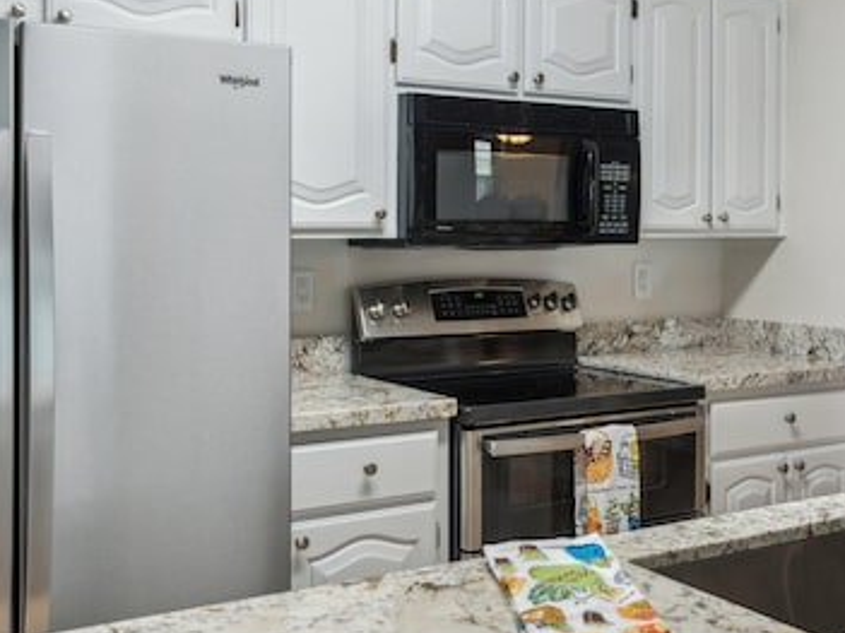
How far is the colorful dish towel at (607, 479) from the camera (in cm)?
279.7
